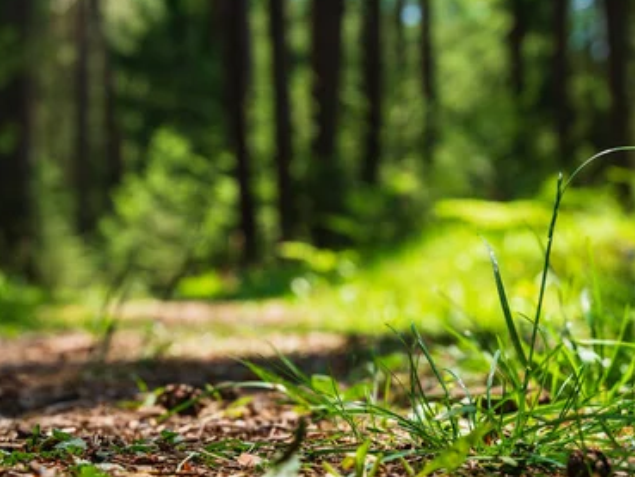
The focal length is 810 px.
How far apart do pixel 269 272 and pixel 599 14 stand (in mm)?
16399

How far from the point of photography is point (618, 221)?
23.1 feet

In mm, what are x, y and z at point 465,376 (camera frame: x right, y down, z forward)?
(461, 430, 2594)

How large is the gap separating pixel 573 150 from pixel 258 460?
15697 millimetres

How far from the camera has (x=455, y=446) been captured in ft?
4.79

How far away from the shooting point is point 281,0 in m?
14.6

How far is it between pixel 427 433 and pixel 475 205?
19.2 ft

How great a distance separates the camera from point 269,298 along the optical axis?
9508 millimetres

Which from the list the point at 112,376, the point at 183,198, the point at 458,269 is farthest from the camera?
the point at 183,198

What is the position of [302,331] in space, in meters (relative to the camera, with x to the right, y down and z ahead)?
(-0.10, 0.58, 5.10)

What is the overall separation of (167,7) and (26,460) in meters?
22.9

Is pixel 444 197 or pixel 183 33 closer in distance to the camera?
pixel 444 197

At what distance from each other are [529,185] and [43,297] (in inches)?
279

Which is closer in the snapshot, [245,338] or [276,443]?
[276,443]

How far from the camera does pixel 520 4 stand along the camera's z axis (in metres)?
19.4

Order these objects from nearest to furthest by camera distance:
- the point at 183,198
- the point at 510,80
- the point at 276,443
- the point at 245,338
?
the point at 276,443 < the point at 245,338 < the point at 183,198 < the point at 510,80

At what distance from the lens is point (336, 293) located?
7443 mm

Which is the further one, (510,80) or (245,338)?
(510,80)

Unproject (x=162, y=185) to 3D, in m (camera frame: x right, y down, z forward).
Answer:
(-2.50, -0.86, 12.92)

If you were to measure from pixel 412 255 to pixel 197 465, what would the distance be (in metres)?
6.54

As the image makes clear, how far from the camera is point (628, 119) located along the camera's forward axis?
44.2 ft

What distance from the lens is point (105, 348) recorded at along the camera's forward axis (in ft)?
9.66

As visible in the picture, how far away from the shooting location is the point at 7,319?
7170 mm
